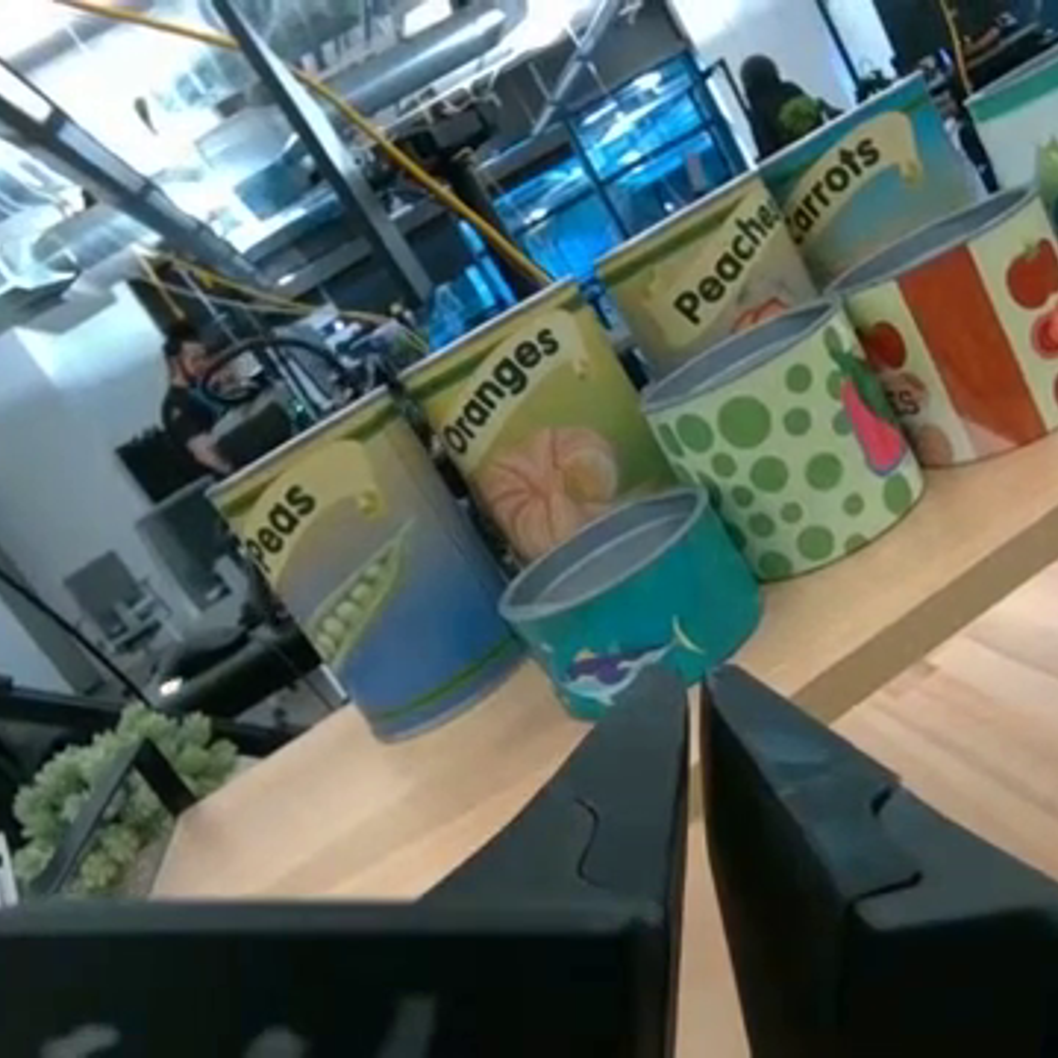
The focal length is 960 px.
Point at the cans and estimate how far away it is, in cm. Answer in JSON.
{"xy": [809, 427], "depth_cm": 23.8}
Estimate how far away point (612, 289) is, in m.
0.323
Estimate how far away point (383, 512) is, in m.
0.288
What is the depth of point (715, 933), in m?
0.374
